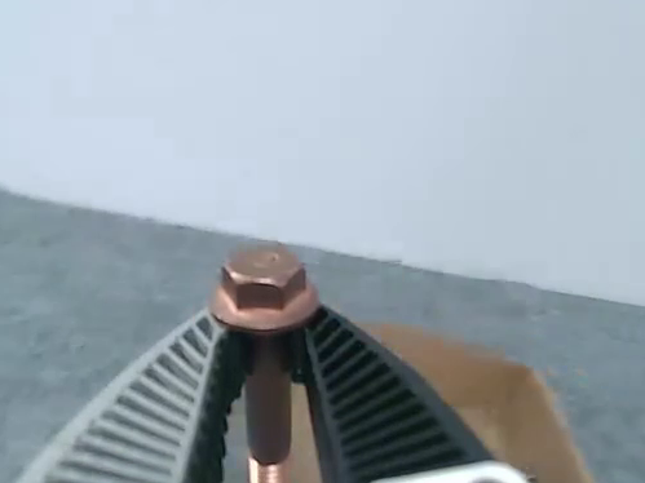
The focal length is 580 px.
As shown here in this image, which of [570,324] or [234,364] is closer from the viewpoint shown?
[234,364]

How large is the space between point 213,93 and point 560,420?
28.0 centimetres

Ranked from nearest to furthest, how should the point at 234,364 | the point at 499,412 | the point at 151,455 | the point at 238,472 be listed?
the point at 151,455, the point at 234,364, the point at 238,472, the point at 499,412

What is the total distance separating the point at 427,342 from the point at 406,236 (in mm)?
149

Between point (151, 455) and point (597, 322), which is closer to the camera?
point (151, 455)

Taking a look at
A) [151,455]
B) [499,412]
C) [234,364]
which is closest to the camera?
[151,455]

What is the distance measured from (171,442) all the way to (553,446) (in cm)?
25.1

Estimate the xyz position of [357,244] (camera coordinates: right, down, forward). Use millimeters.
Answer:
(27, 3, 452)

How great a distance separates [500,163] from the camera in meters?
0.428

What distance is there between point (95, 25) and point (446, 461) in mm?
350

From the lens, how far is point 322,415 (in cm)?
9.5

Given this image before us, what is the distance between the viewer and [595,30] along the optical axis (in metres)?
0.384

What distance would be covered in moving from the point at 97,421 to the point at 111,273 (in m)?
0.272

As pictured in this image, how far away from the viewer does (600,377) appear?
1.254 ft

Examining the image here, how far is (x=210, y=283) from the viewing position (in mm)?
361

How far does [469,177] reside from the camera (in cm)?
43.2

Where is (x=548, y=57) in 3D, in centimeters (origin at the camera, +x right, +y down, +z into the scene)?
(15.0, -12.2, 39.0)

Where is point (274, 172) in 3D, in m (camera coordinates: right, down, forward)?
(-0.034, -0.049, 0.414)

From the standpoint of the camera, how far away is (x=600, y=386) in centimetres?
37.4

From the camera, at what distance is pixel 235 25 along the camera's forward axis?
1.185 feet

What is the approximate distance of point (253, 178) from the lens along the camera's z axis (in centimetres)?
41.5

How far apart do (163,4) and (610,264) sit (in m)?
0.395

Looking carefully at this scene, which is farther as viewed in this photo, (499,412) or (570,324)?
(570,324)
